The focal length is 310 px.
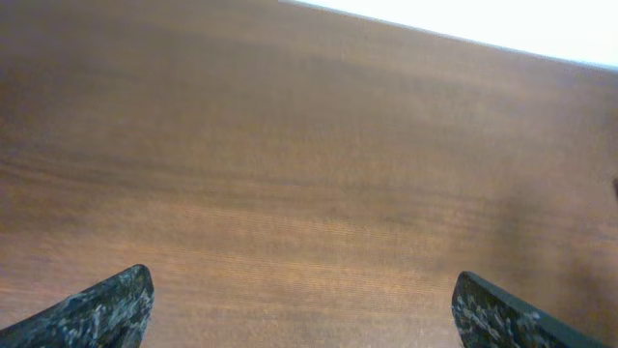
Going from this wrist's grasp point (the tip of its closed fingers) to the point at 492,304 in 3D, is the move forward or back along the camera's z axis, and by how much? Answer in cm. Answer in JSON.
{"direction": "back", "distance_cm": 1.7}

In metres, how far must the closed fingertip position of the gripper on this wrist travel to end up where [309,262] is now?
0.229

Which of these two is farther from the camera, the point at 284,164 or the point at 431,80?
the point at 431,80

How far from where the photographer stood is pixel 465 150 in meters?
0.449

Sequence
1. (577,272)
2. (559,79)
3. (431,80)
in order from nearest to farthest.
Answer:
(577,272) → (431,80) → (559,79)

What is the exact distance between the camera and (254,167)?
1.187 ft

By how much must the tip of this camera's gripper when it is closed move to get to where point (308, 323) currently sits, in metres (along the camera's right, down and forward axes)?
(0.000, 0.103, 0.193)

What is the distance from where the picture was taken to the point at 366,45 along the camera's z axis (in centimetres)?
52.7

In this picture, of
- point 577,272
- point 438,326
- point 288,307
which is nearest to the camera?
point 288,307

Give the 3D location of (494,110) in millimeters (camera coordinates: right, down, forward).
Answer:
(303, -105, 510)

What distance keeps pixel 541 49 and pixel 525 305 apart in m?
0.761

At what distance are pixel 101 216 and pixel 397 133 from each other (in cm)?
36.3

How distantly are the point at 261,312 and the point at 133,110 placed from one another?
27.2 cm

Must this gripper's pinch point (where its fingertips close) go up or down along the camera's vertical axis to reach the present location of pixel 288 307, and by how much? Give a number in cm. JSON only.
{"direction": "down", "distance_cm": 9.0}

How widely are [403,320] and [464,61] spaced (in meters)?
0.473

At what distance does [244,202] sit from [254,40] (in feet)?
0.895

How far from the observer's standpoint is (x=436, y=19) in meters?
0.589

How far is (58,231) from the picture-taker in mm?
284

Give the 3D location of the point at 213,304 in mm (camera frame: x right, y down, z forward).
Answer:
(-86, 116, 281)

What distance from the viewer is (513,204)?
415mm

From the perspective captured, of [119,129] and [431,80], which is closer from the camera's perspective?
[119,129]

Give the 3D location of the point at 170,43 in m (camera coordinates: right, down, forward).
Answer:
(-0.195, -0.183, 0.435)

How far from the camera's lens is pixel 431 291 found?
0.329 metres

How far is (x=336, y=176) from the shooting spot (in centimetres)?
37.9

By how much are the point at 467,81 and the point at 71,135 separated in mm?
577

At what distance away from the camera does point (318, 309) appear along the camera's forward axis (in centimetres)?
29.7

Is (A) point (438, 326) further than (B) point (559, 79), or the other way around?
(B) point (559, 79)
